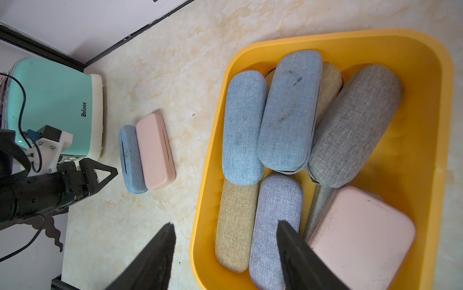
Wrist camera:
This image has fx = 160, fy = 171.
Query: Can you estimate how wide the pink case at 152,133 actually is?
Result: 3 in
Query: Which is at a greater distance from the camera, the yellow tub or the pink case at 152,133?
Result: the pink case
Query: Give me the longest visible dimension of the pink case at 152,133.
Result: 7 in
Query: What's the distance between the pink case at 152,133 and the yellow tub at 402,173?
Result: 17 in
